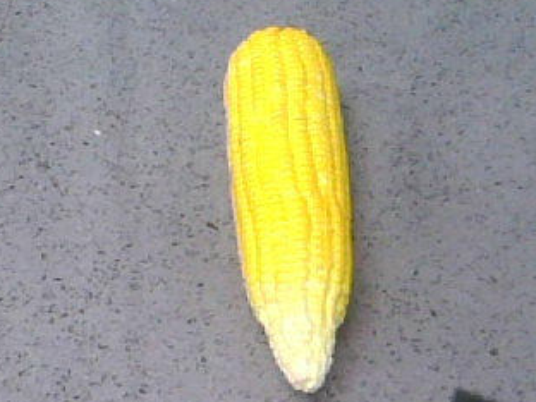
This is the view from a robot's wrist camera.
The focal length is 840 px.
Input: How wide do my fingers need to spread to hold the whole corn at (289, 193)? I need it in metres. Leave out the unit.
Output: 0.046
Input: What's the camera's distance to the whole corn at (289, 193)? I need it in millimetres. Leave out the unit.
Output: 326
